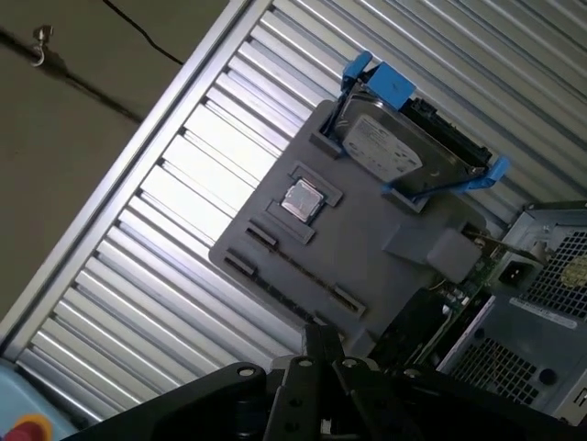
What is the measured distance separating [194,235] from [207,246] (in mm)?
18

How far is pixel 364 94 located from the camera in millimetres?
233

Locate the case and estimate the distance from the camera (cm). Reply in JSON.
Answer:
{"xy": [542, 312], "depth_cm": 26.7}

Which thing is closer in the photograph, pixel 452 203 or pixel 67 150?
pixel 452 203

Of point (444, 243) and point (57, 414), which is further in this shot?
point (57, 414)

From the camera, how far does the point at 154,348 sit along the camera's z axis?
38.2 centimetres

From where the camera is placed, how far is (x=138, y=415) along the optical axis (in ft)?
0.268

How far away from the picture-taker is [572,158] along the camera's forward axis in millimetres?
383

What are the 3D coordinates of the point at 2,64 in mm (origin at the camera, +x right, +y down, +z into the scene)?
(-881, -482, 1084)

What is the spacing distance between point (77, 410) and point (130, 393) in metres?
0.059

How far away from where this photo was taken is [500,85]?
0.381m

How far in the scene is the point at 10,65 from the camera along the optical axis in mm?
1083

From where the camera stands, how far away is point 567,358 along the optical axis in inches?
8.94

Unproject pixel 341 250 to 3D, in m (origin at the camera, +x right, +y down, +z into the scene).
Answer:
(0.049, 0.026, 0.374)

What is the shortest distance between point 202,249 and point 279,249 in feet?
0.269

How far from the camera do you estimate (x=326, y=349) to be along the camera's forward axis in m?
0.132

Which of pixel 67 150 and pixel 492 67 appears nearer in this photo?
pixel 492 67

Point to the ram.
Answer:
(477, 266)

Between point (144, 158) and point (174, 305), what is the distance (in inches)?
6.19

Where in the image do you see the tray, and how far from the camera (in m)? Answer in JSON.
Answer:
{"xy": [367, 239], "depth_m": 0.374}
